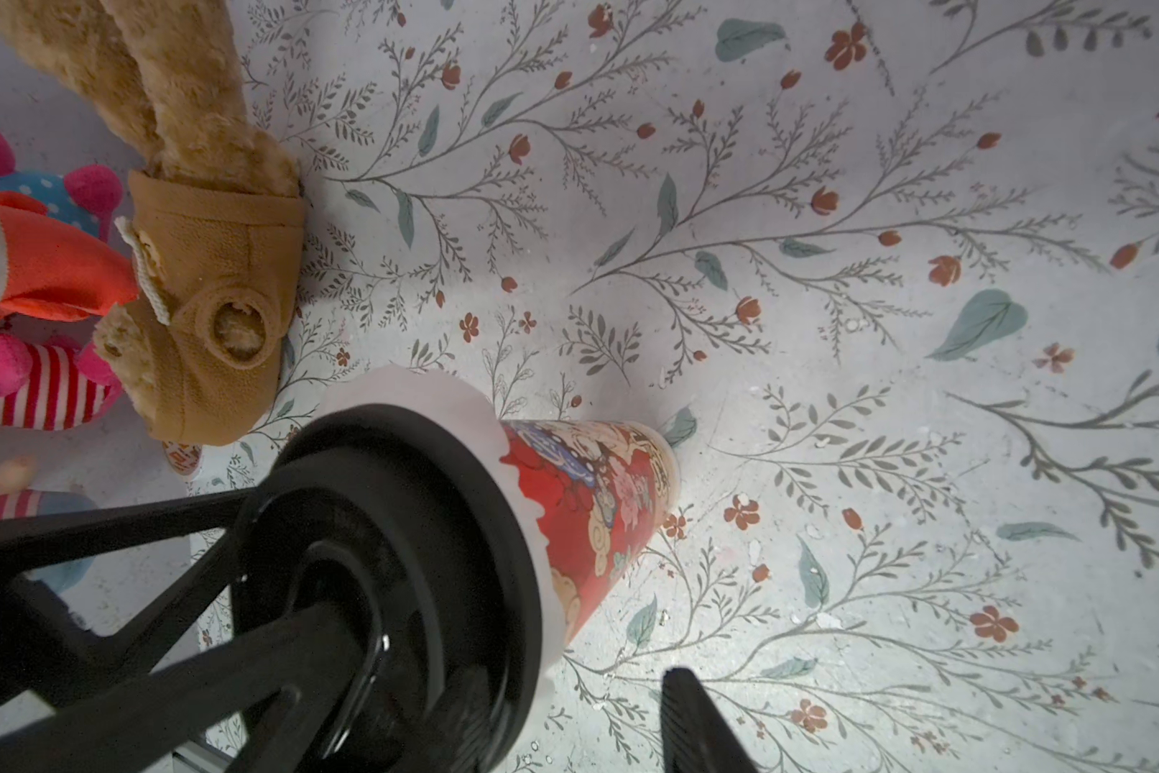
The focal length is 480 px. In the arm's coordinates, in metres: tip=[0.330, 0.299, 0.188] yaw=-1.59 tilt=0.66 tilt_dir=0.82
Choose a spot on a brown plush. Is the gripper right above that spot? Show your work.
Brown plush: pixel (144, 55)
Where the gripper would land: (745, 518)
Offset right in the picture ≈ -0.321 m
Offset up in the picture ≈ 0.243 m
Picture right, in the arm's axes = (cos(yaw), sin(yaw)) = (cos(-1.59), sin(-1.59)) = (-0.019, -1.000)
Picture up, in the arm's axes = (-sin(yaw), cos(yaw)) = (1.000, -0.019)
Move = offset right · picture right + offset up · picture up = -0.321 · (-0.019, -1.000) + 0.243 · (1.000, -0.019) = (0.249, 0.316) m
Goal = tip + move = (0.330, 0.299) + (0.249, 0.316) = (0.579, 0.615) m
Distance to move = √(0.249² + 0.316²) = 0.402 m
Lined up (within 0.02 m)? 0.402 ≥ 0.02, so no
